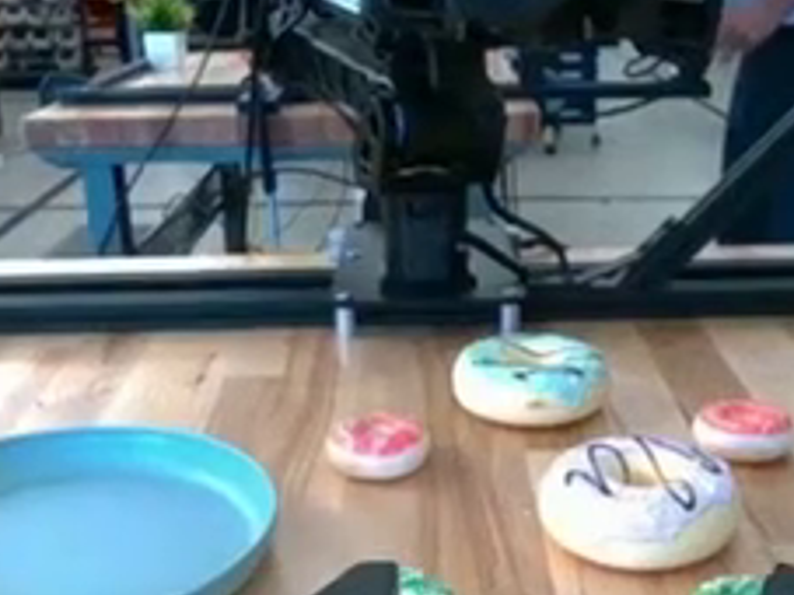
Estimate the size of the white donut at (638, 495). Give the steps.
Actual span: about 8.1 cm
Opposite edges: (540, 504), (736, 504)
Span in the image = 736 - 540 = 196 px
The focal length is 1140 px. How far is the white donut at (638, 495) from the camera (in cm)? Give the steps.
Depth = focal length * actual span / span in the image = 1140 * 8.1 / 196 = 47.1 cm
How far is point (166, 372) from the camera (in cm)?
68.4
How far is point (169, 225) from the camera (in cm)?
213.0
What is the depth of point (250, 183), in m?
2.097
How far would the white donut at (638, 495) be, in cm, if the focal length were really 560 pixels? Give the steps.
Depth = focal length * actual span / span in the image = 560 * 8.1 / 196 = 23.1 cm
